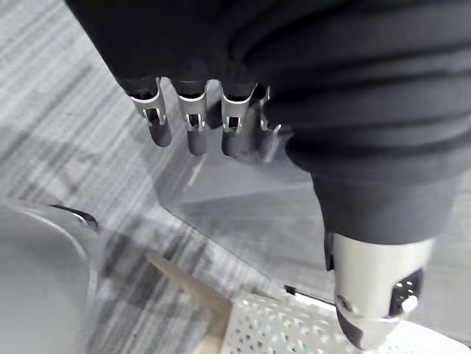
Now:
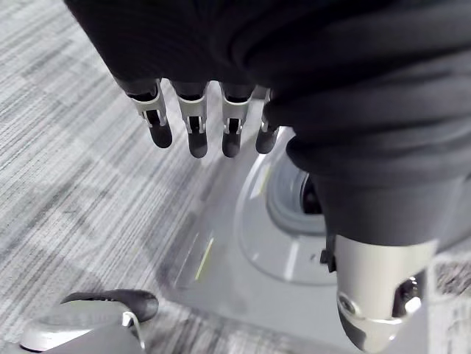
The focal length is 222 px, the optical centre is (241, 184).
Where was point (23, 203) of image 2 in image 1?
[30, 100]
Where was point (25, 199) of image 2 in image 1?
[31, 96]
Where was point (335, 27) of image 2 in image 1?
on the gripper
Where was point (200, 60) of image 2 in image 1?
on the gripper
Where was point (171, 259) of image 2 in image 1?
[167, 174]
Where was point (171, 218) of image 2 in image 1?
hidden
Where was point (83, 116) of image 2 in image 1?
hidden
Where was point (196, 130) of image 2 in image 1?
on the gripper
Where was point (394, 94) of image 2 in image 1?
on the gripper
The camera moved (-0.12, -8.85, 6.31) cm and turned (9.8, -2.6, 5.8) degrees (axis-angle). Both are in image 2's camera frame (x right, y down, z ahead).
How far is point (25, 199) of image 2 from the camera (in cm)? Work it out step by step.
Same point in image 1: (31, 96)
Lens distortion: small
With the camera's turn undone = (31, 96) rotated by (-9.8, 2.6, -5.8) degrees = (52, 159)
Shift in y = 159 - 199 = -40 px
Pixels from centre = 159 - 184 = -25 px
Depth = (focal length * move down - pixels from centre * move ahead) / shift = (222 * (-8.85) - (-25) * 6.31) / (-40) = (-1964.7 - (-157.75)) / (-40) = -1806.95 / (-40) = 45.2 cm
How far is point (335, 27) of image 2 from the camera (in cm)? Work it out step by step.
Same point in image 1: it moves with the camera, so can't triangulate
Estimated depth ~ 4.5 cm
